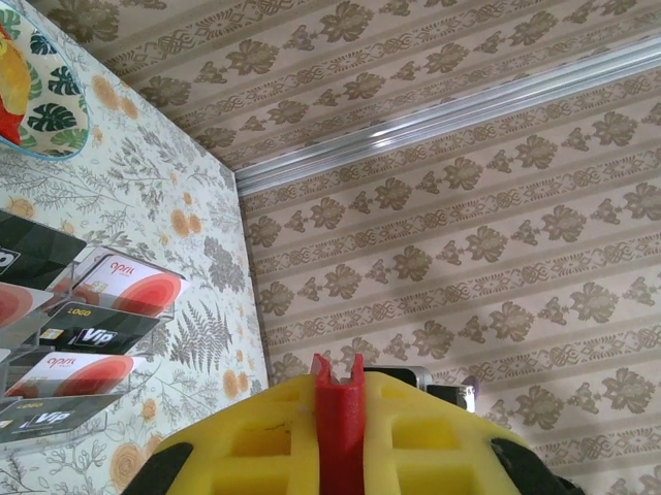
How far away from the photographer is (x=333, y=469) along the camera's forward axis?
0.209 ft

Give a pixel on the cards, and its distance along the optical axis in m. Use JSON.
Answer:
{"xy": [98, 315], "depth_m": 0.261}

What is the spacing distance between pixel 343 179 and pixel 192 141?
0.295 metres

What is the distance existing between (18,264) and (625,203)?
812mm

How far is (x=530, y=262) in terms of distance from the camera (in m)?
0.692

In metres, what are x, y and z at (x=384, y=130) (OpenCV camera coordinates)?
(0.098, -0.228, 0.779)

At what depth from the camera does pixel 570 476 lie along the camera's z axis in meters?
0.608

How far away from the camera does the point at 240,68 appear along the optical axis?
56.2 cm

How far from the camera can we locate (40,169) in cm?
35.4

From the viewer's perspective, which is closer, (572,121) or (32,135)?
(32,135)

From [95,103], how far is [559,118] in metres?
0.741

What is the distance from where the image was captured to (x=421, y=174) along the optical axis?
77.3cm

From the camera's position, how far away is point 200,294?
1.842 feet

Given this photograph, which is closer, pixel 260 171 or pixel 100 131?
pixel 100 131

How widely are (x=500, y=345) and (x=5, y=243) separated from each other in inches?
26.38

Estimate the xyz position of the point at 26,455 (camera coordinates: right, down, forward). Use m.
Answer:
(-0.216, 0.145, 0.279)

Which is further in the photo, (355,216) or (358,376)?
(355,216)

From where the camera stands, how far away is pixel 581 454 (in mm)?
612
